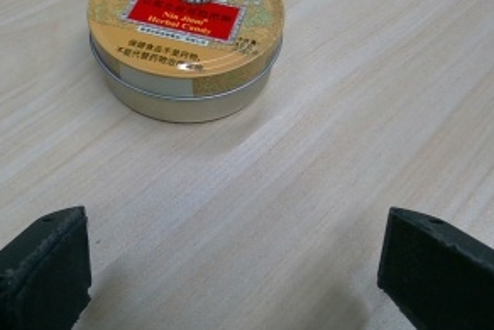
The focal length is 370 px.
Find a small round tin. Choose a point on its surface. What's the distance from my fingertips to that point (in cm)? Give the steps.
Where the fingertips would meet: at (236, 224), depth ~ 11.2 cm
Small round tin: at (186, 51), depth ~ 11.9 cm
Ahead = object depth - fingertip depth = 11.9 - 11.2 = 0.7 cm
Right of the fingertips ~ -1.5 cm
Down from the fingertips ~ -5.6 cm
Straight-line distance = sqrt(ahead**2 + right**2 + down**2) = sqrt(0.7**2 + (-1.5)**2 + (-5.6)**2) = 5.8 cm
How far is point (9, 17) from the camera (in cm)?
16.1
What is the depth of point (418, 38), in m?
0.160
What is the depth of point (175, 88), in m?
0.119
